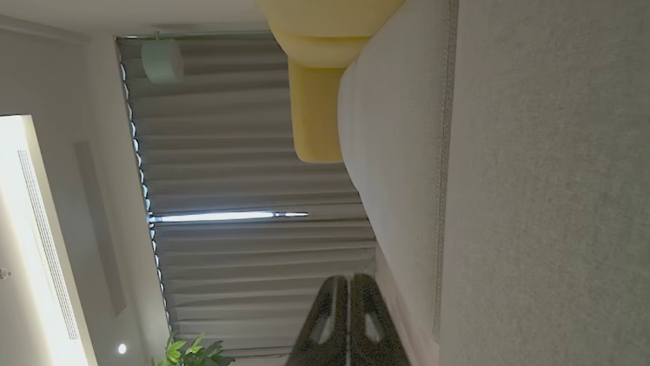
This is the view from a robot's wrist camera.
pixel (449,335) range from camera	0.4 m.
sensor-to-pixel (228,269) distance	3.9 m.
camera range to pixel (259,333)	4.0 m.
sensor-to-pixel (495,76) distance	0.3 m.
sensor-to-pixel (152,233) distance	3.9 m.
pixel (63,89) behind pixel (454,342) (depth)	2.9 m.
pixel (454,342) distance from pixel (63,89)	3.6 m.
